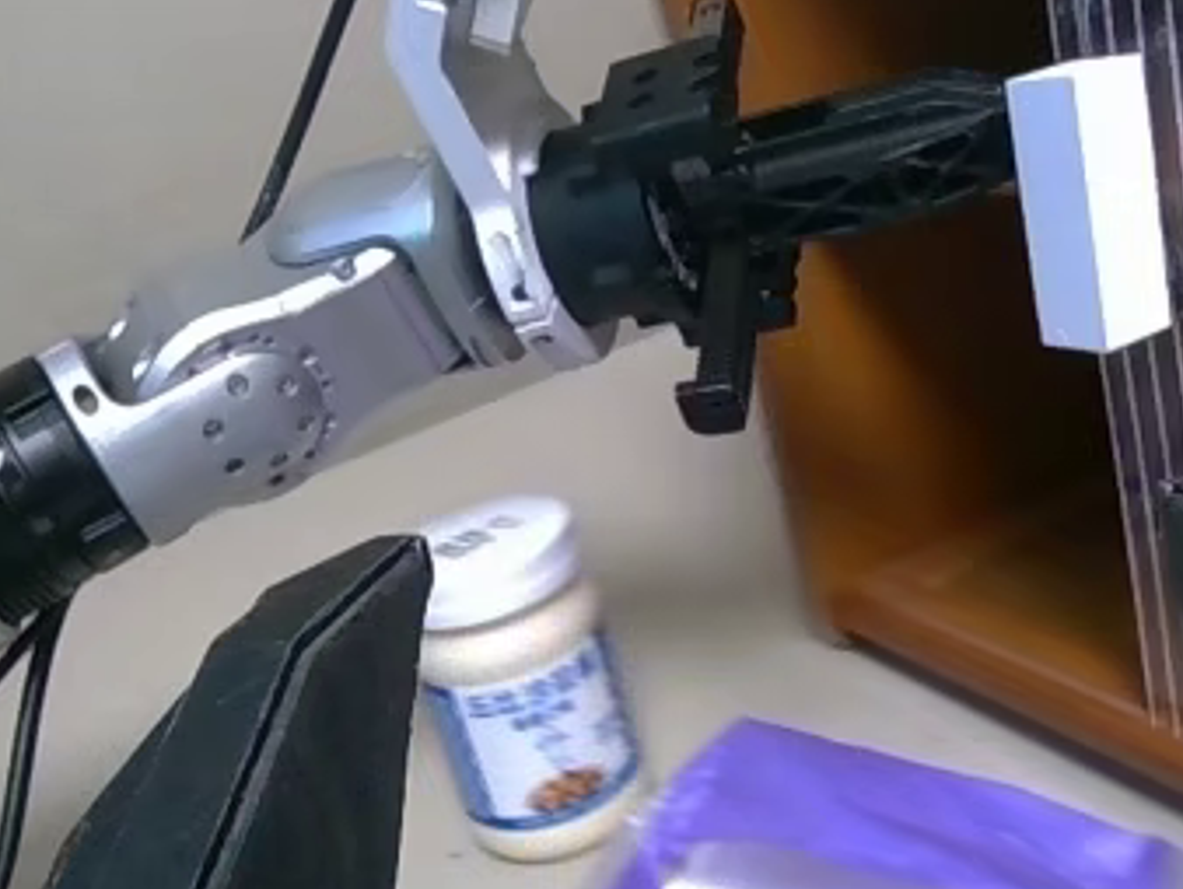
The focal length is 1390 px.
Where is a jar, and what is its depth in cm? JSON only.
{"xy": [516, 659], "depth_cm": 36.3}
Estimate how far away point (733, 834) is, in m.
0.302
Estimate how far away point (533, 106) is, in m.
0.304
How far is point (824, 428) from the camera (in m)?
0.429
